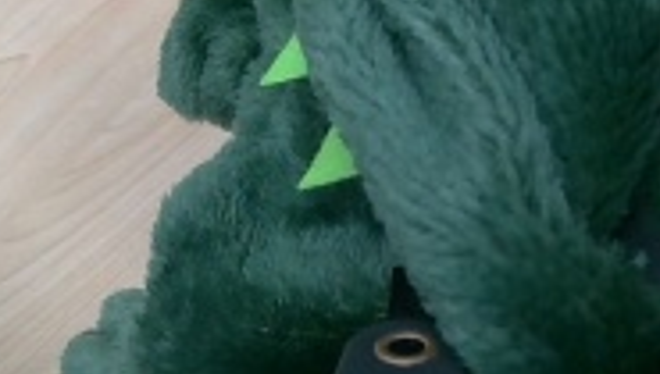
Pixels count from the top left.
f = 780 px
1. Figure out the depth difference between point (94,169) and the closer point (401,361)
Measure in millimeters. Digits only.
227
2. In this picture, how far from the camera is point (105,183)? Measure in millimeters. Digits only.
297
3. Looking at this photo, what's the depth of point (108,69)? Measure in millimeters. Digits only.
311
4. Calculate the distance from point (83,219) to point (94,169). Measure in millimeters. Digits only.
19
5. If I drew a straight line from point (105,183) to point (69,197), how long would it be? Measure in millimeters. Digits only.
14
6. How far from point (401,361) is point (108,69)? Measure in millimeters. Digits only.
262
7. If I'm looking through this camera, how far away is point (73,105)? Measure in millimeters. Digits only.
309
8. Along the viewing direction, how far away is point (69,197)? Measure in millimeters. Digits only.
298
